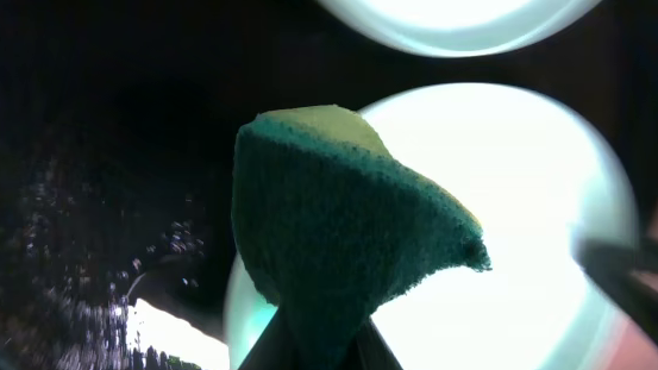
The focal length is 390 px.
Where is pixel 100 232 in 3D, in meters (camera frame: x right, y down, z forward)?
(-0.077, 0.016, 0.128)

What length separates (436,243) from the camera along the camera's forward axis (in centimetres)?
6.9

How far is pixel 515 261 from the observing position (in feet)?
0.625

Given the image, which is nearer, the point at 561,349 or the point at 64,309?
the point at 64,309

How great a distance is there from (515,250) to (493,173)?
43 millimetres

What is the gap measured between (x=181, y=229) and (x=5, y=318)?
0.061 metres

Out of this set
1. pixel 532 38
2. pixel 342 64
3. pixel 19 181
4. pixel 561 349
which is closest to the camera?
pixel 19 181

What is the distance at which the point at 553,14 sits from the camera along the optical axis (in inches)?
6.99

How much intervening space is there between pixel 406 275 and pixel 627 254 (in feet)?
0.528

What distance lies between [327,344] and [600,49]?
0.680 ft

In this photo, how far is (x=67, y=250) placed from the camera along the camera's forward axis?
0.125 meters

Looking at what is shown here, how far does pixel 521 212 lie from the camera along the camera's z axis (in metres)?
0.185

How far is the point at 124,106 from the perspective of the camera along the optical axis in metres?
0.123

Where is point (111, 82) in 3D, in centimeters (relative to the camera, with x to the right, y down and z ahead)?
(-6.9, -3.3, 12.0)

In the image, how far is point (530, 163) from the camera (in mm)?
182

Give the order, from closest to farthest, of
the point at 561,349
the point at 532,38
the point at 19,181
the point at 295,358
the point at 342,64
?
the point at 295,358 < the point at 19,181 < the point at 342,64 < the point at 532,38 < the point at 561,349

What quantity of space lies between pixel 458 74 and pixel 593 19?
8.2 cm

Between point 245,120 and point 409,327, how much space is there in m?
0.117

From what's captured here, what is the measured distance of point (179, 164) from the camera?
13.3cm

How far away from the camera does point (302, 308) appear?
7.3cm

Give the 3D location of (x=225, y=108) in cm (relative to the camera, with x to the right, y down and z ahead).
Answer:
(-3.7, -2.7, 13.5)

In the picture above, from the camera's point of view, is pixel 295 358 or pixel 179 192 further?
pixel 179 192

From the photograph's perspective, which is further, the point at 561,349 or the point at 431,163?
the point at 561,349
